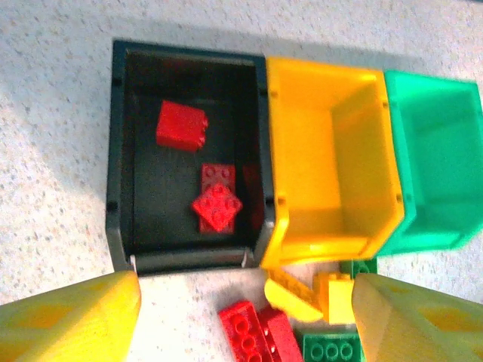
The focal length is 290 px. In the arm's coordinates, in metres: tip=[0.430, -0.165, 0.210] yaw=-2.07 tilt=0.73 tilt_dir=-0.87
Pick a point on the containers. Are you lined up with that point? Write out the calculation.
Containers: at (324, 72)
Where the gripper would land if lowered vertically: (188, 258)
Gap right in the picture ≈ 0.111 m
Gap up in the picture ≈ 0.162 m
Picture right, in the arm's axes = (cos(yaw), sin(yaw)) = (cos(-2.07), sin(-2.07)) = (-0.479, -0.878)
Picture up, in the arm's axes = (-sin(yaw), cos(yaw)) = (0.878, -0.479)
Move = gap right × picture right + gap up × picture up = 0.111 × (-0.479, -0.878) + 0.162 × (0.878, -0.479) = (0.089, -0.175) m
Target = tip + move = (0.430, -0.165) + (0.089, -0.175) = (0.519, -0.340) m
Distance to move = √(0.089² + (-0.175)²) = 0.196 m
Lined up (within 0.02 m)? 0.196 ≥ 0.02, so no
